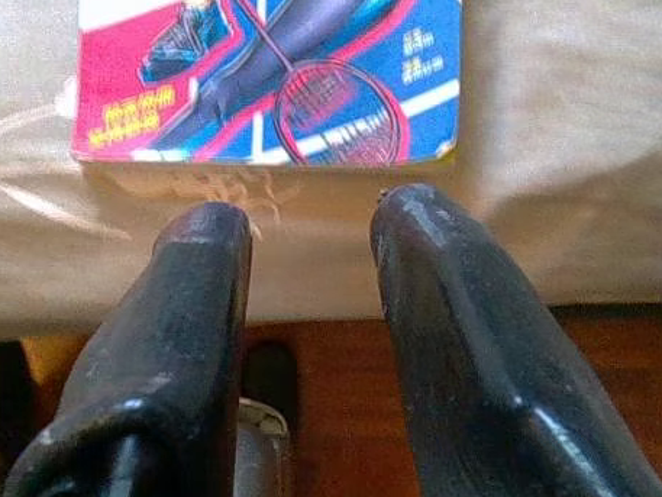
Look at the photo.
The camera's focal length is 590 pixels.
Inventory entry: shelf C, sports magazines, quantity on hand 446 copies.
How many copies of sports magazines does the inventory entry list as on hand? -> The entry lists 446 copies on hand.
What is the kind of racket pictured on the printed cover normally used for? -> It is normally used for hitting a shuttlecock or ball in a sport.
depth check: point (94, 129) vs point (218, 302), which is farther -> point (94, 129)
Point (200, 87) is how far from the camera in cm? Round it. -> about 22 centimeters
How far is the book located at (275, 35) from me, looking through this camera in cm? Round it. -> about 22 centimeters
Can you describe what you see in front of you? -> My two black gripper fingers point toward a colourful printed cover with a racket on it, lying on a pale, shiny surface above a reddish-brown floor.
